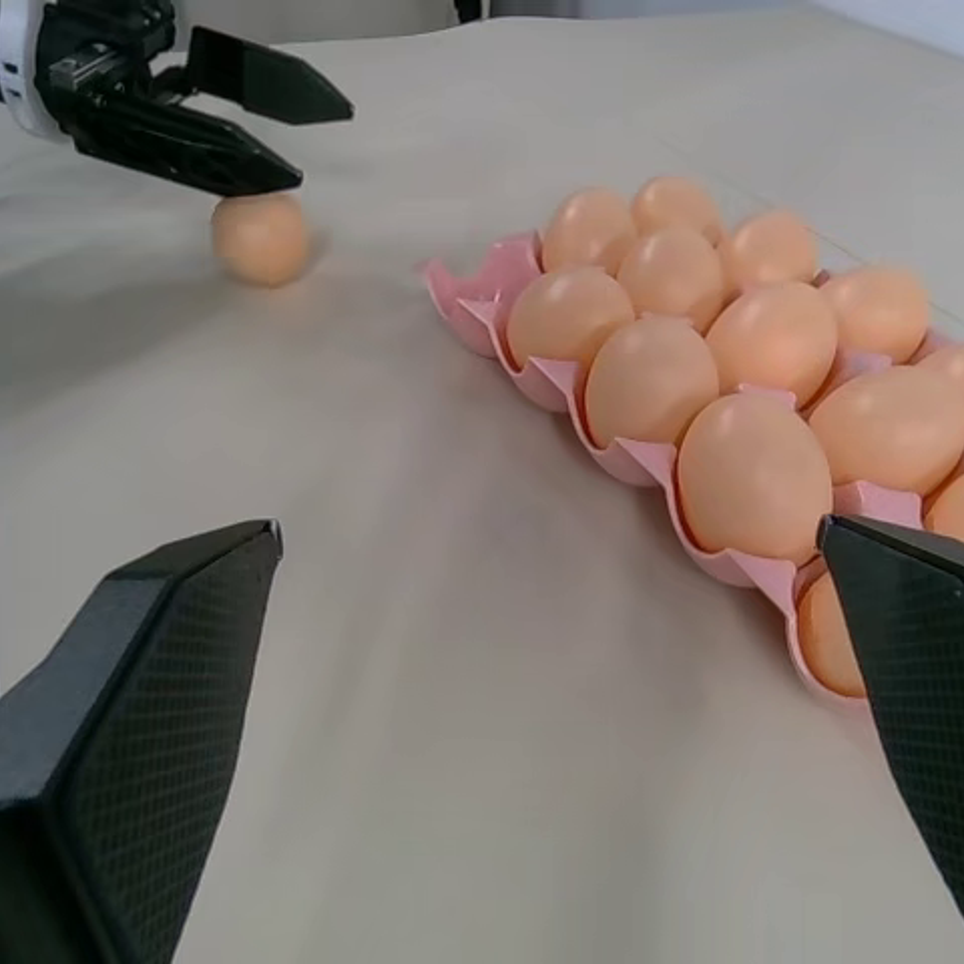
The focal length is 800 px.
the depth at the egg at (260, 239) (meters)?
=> I'd say 0.327 m.
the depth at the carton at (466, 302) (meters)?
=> I'd say 0.291 m.
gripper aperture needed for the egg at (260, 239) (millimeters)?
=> Close to 43 mm.
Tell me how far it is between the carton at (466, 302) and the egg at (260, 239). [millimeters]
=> ~101 mm
